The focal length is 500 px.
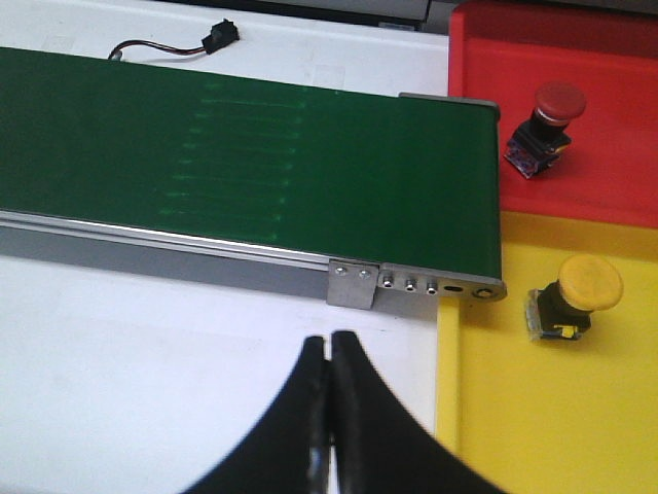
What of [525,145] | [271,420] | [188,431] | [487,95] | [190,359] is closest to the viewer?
[271,420]

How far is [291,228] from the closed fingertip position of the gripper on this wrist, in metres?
0.223

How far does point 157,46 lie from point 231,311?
29.5 cm

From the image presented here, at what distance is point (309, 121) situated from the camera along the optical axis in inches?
15.09

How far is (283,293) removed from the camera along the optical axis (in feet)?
1.281

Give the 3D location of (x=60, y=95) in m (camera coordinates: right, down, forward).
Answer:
(-0.212, -0.110, 0.395)

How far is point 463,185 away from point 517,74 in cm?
22.5

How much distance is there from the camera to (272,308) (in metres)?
0.383

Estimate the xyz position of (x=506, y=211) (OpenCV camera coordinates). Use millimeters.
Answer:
(134, -19, 390)

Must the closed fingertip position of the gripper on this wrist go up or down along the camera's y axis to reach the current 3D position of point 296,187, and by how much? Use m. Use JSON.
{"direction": "up", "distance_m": 0.066}

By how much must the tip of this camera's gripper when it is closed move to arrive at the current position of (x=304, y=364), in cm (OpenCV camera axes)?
(-0.6, -0.7, -1.9)

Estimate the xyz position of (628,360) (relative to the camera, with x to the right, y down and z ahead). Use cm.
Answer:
(20.8, 8.7, 35.8)

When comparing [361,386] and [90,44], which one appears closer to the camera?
[361,386]

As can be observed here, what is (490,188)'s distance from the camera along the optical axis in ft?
1.162

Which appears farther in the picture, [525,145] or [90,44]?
[90,44]

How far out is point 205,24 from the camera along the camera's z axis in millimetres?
556

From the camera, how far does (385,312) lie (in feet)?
1.253

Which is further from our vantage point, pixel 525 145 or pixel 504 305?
pixel 525 145

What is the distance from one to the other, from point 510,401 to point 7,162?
388 mm

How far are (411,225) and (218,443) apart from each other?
19.1 centimetres

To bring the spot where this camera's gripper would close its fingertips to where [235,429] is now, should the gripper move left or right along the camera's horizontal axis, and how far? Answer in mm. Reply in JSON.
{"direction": "left", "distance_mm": 65}

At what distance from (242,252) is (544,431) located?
0.230 metres

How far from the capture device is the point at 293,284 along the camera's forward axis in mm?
395

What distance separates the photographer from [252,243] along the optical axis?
1.080 ft

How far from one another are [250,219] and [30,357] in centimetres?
18.8

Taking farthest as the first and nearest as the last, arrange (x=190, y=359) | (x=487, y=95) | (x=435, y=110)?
1. (x=487, y=95)
2. (x=435, y=110)
3. (x=190, y=359)

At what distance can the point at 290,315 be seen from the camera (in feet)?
1.248
